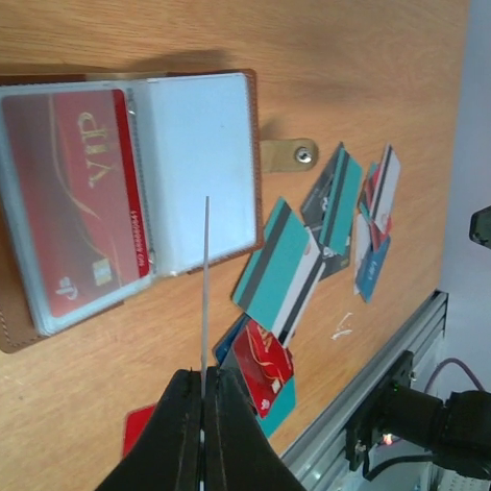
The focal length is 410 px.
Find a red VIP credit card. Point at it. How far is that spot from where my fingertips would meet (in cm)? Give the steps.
Where the fingertips would meet: at (202, 391), depth ≈ 9.5 cm
Red VIP credit card: at (70, 138), depth ≈ 15.8 cm
Forward = object depth − fingertip depth = 15.8 − 9.5 = 6.3 cm
Right of the fingertips ≈ -5.1 cm
Down from the fingertips ≈ -7.6 cm
Total distance = √(forward² + right² + down²) = √(6.3² + (-5.1)² + (-7.6)²) = 11.1 cm
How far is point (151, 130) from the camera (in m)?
0.186
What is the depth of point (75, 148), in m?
0.161
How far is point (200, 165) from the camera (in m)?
0.206
